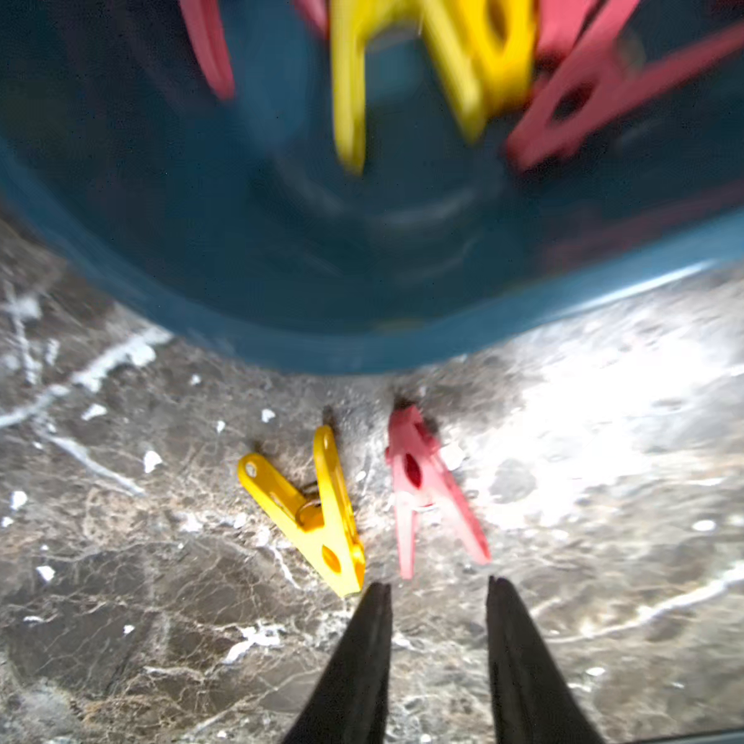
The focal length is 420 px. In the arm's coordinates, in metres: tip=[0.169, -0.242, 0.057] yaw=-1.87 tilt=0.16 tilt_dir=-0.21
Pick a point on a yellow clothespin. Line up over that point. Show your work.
Yellow clothespin: at (317, 525)
Where the gripper would land: (434, 500)
Offset right in the image ≈ -0.037 m
Offset up in the image ≈ -0.011 m
Image right, in the arm's axes = (cos(yaw), sin(yaw)) = (cos(-1.87), sin(-1.87)) = (-0.295, -0.956)
Image up, in the arm's axes = (-sin(yaw), cos(yaw)) = (0.956, -0.295)
Move = offset right × image right + offset up × image up = -0.037 × (-0.295, -0.956) + (-0.011) × (0.956, -0.295) = (0.000, 0.039) m
Target = tip + move = (0.169, -0.242) + (0.000, 0.039) = (0.169, -0.203) m
Length of the move = √(0.000² + 0.039²) = 0.039 m
Already lined up (within 0.02 m)? 0.039 ≥ 0.02, so no
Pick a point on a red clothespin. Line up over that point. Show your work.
Red clothespin: at (425, 484)
Where the gripper would land: (434, 500)
Offset right in the image ≈ -0.003 m
Offset up in the image ≈ 0.005 m
Image right, in the arm's axes = (cos(yaw), sin(yaw)) = (cos(-1.87), sin(-1.87)) = (-0.295, -0.956)
Image up, in the arm's axes = (-sin(yaw), cos(yaw)) = (0.956, -0.295)
Move = offset right × image right + offset up × image up = -0.003 × (-0.295, -0.956) + 0.005 × (0.956, -0.295) = (0.006, 0.001) m
Target = tip + move = (0.169, -0.242) + (0.006, 0.001) = (0.175, -0.241) m
Length of the move = √(0.006² + 0.001²) = 0.006 m
Already lined up (within 0.02 m)? 0.006 < 0.02, so yes
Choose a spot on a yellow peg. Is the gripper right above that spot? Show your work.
Yellow peg: at (507, 79)
Where the gripper would land: (434, 500)
Offset right in the image ≈ 0.017 m
Offset up in the image ≈ 0.105 m
Image right, in the arm's axes = (cos(yaw), sin(yaw)) = (cos(-1.87), sin(-1.87)) = (-0.295, -0.956)
Image up, in the arm's axes = (-sin(yaw), cos(yaw)) = (0.956, -0.295)
Move = offset right × image right + offset up × image up = 0.017 × (-0.295, -0.956) + 0.105 × (0.956, -0.295) = (0.095, -0.047) m
Target = tip + move = (0.169, -0.242) + (0.095, -0.047) = (0.264, -0.289) m
Length of the move = √(0.095² + (-0.047)²) = 0.106 m
Lined up (within 0.02 m)? 0.106 ≥ 0.02, so no
